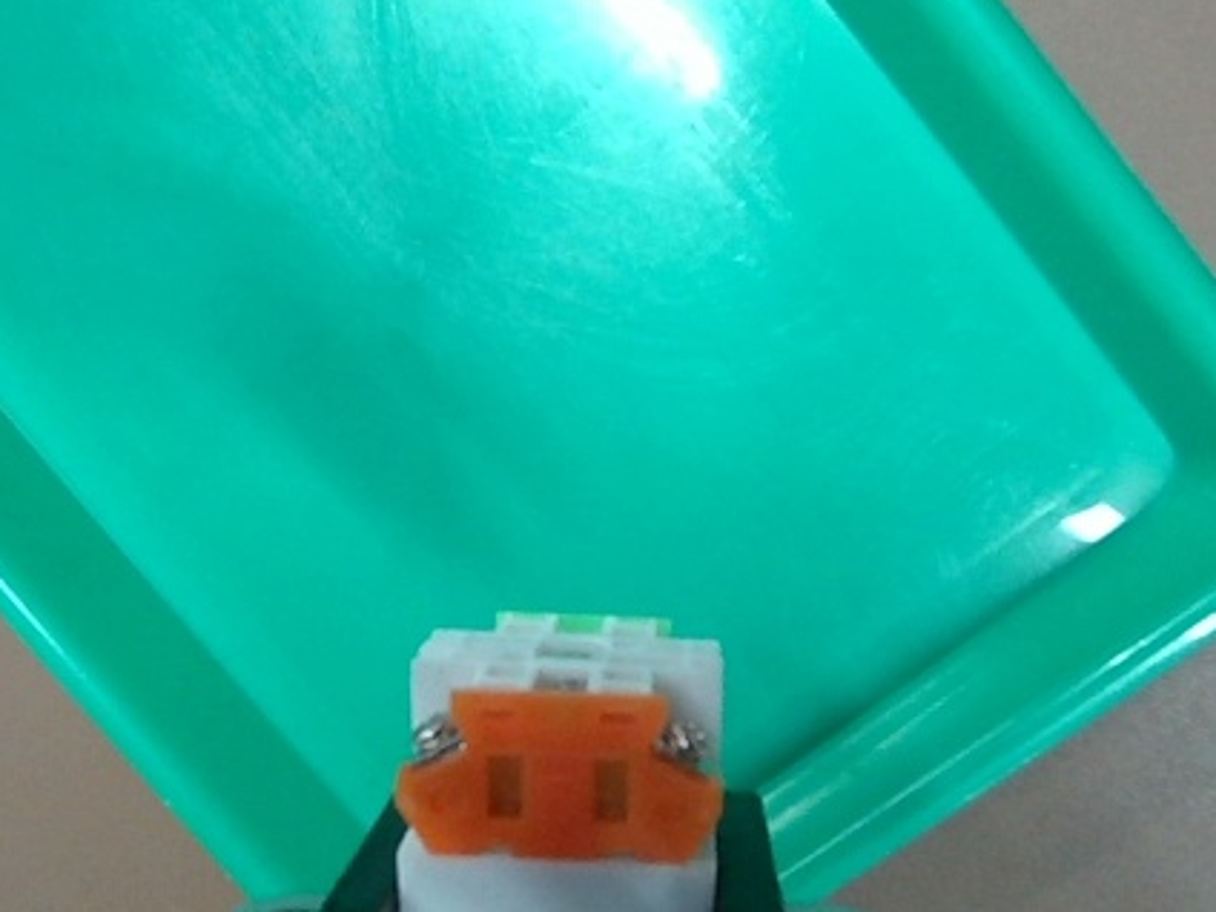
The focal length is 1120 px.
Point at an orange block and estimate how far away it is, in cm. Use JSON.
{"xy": [560, 778], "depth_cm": 12.4}
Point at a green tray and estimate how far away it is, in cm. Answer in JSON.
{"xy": [336, 219], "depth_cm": 25.6}
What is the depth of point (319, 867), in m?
0.28
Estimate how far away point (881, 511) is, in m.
0.25
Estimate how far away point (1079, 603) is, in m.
0.24
